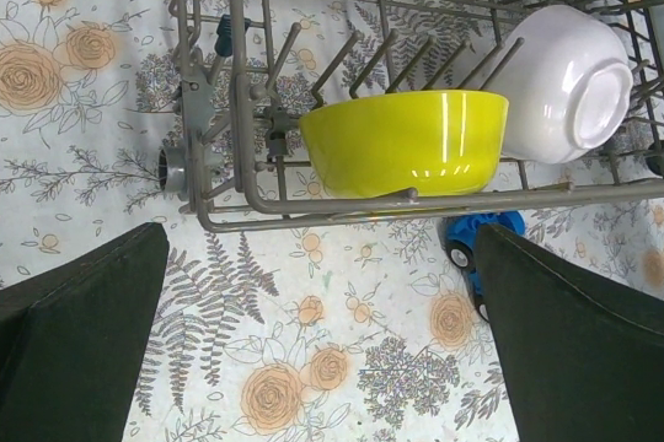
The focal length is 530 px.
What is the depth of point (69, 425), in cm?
9.3
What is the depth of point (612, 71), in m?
0.331
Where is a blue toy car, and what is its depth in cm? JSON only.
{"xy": [460, 235], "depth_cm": 38.8}
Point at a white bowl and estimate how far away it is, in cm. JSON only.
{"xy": [565, 79], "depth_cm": 31.8}
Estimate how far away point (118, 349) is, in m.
0.113
